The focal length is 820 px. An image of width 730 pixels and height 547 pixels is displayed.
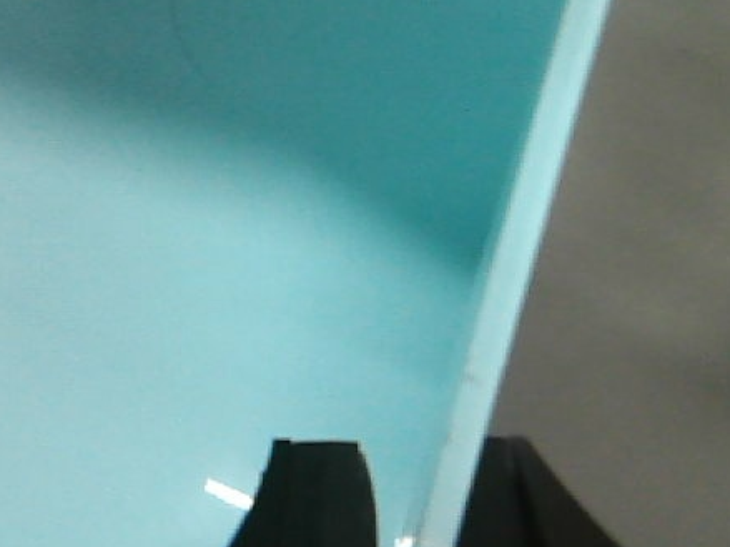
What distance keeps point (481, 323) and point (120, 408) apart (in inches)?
4.48

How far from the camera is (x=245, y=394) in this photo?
20.6 centimetres

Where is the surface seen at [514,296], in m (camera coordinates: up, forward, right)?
(-0.004, 0.125, 0.023)

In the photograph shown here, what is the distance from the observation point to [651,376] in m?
1.127

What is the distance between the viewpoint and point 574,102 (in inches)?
5.09

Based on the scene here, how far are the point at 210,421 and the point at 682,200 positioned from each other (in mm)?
1031

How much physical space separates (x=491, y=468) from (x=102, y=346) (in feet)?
0.426

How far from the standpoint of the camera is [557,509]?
0.092m

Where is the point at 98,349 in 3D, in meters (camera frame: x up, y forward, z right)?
(-0.019, 0.204, -0.065)

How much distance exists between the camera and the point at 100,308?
0.203 m

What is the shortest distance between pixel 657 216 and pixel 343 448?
1123 mm

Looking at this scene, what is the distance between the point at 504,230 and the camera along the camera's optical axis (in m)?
0.130

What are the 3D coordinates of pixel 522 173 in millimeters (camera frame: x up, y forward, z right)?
(16, 131, 25)

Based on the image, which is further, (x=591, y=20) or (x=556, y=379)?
(x=556, y=379)

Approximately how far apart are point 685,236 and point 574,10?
3.428 ft

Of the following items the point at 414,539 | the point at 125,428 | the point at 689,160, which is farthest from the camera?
the point at 689,160

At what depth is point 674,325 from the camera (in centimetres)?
110.3

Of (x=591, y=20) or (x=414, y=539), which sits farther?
(x=591, y=20)

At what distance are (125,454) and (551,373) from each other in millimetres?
1070

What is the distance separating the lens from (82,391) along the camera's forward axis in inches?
8.08

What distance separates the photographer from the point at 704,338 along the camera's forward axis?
1106mm

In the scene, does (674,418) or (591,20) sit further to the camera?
(674,418)

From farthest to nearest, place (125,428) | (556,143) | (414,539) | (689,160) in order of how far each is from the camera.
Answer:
(689,160)
(125,428)
(556,143)
(414,539)
